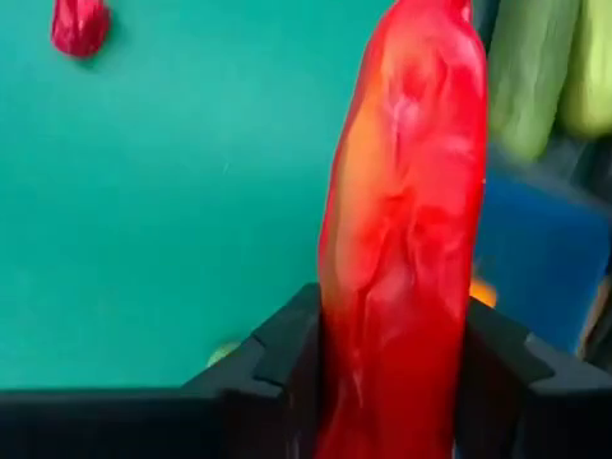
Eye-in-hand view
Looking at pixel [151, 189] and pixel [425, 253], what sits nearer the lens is pixel [425, 253].
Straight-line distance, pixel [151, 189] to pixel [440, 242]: 21.7 cm.
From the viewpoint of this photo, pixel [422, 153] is 7.4 cm away.
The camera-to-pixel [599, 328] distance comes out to 27.2 cm.
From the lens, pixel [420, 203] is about 7.4 cm away.
